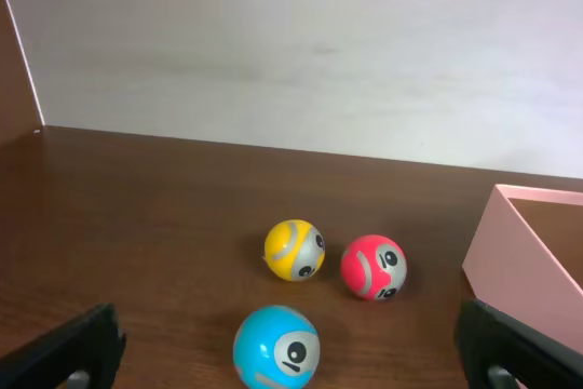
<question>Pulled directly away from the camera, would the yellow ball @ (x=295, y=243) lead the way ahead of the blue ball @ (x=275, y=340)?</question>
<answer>yes</answer>
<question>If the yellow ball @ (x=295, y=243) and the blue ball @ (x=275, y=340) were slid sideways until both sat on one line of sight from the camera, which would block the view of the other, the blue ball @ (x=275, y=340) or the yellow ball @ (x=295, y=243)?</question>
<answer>the blue ball</answer>
